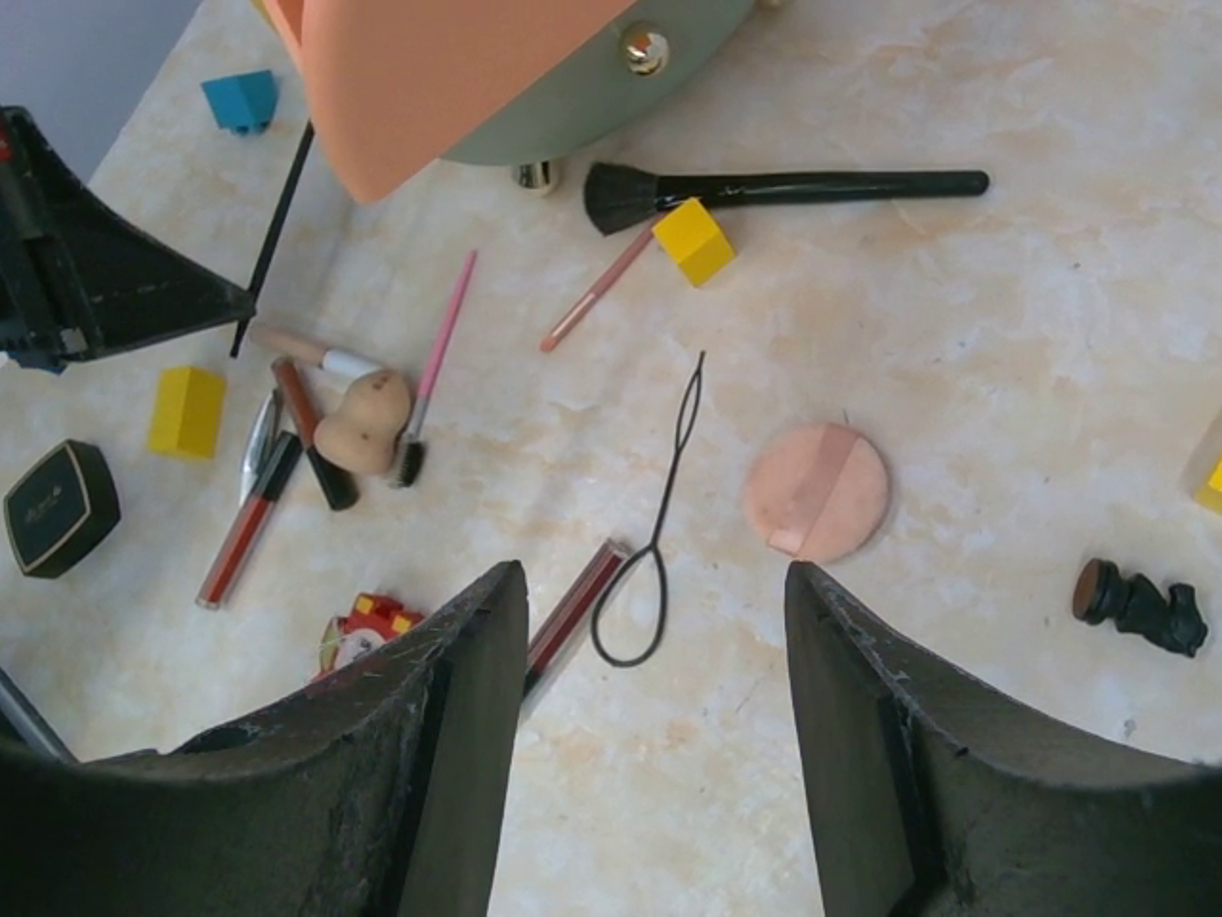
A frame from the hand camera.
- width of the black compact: 73 mm
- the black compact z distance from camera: 487 mm
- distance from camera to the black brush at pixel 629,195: 404 mm
